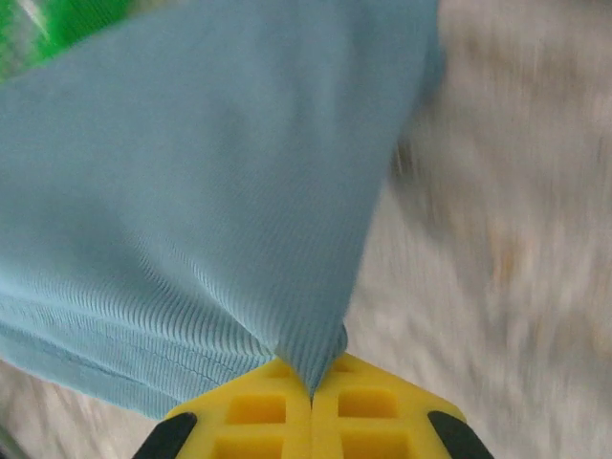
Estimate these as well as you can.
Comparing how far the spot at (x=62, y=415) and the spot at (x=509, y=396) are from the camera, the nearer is the spot at (x=509, y=396).
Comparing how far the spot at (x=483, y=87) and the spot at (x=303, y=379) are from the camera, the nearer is the spot at (x=303, y=379).
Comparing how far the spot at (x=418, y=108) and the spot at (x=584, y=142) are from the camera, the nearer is the spot at (x=584, y=142).
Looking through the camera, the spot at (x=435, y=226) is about 26 cm away.
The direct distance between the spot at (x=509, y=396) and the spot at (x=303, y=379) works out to 21 cm.
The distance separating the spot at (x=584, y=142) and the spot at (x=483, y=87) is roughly 8 cm.
